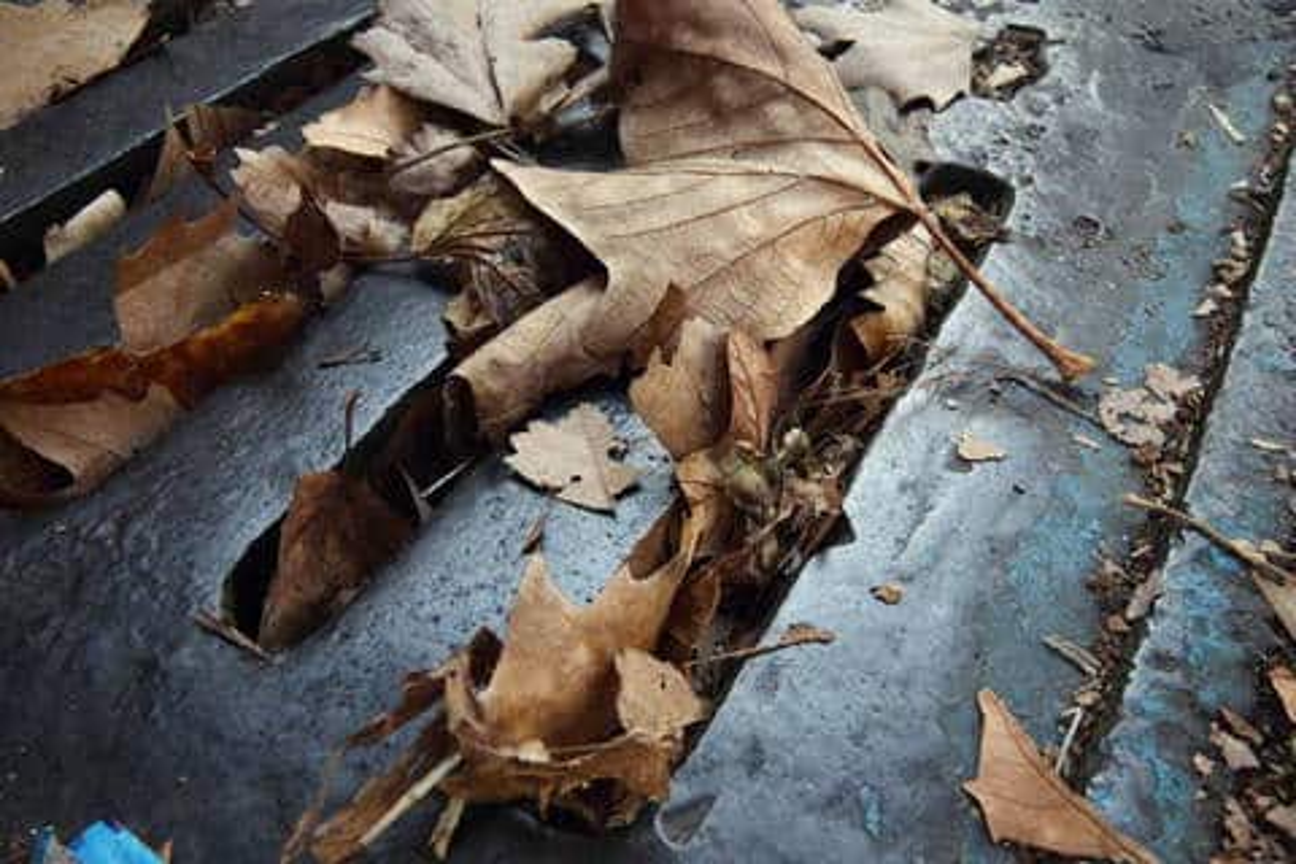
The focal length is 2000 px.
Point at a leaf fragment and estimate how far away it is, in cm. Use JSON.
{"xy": [328, 554], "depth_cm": 51.4}
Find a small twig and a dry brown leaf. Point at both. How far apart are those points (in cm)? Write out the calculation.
Small twig: pixel (762, 649), depth ≈ 49.1 cm
Dry brown leaf: pixel (571, 657), depth ≈ 46.3 cm
Difference across the image ≈ 4.6 cm
Depth difference = 49.1 - 46.3 = 2.8 cm
Distance = sqrt(difference across the image^2 + depth difference^2) = sqrt(4.6^2 + 2.8^2) = 5.4 cm
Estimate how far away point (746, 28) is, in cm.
57.4
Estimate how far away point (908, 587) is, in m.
0.51
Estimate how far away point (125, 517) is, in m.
0.52
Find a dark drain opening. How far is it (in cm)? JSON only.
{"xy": [908, 363], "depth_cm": 56.0}
